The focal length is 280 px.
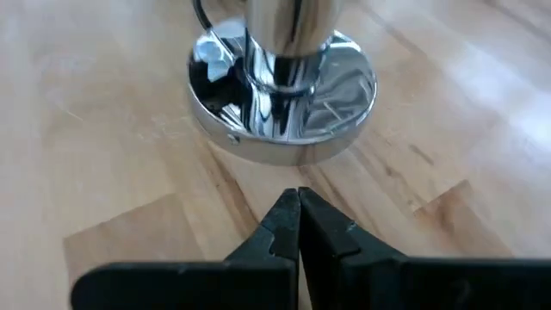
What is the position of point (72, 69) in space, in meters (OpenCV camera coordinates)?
(-0.113, -0.048, 0.155)

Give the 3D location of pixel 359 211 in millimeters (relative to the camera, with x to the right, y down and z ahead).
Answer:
(37, 24, 121)

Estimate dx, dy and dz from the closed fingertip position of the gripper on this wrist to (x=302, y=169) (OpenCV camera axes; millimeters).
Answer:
(3, -12, 21)

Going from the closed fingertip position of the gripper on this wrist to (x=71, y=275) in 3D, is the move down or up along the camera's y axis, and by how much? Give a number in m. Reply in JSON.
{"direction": "down", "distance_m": 0.024}

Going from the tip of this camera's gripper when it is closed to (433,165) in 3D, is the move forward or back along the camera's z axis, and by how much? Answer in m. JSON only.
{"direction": "forward", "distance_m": 0.028}

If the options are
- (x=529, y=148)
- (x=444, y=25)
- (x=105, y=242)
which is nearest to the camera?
(x=105, y=242)

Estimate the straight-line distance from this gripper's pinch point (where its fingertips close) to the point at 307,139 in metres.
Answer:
0.028

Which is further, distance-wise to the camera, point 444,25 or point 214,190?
point 444,25

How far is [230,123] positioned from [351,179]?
6.1 centimetres

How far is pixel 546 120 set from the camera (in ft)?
0.534

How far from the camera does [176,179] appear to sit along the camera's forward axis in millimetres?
123

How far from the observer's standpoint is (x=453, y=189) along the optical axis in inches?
5.14

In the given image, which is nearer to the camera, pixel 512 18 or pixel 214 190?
pixel 214 190

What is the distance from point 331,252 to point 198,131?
3.74 inches

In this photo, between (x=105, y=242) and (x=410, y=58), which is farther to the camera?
(x=410, y=58)

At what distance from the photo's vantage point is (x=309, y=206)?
8.6cm

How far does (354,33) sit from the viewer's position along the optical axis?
19.8cm

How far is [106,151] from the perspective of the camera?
0.127m

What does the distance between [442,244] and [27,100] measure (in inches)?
8.18

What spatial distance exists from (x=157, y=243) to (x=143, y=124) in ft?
0.201

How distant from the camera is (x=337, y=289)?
64 millimetres

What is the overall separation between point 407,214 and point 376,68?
99mm

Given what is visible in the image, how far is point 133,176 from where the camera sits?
122 millimetres

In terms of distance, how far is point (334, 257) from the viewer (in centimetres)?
6.4

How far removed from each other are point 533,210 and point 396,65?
107 millimetres

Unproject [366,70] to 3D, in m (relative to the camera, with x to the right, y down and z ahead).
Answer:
(0.047, -0.044, 0.142)

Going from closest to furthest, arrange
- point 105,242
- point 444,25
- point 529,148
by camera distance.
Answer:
point 105,242
point 529,148
point 444,25
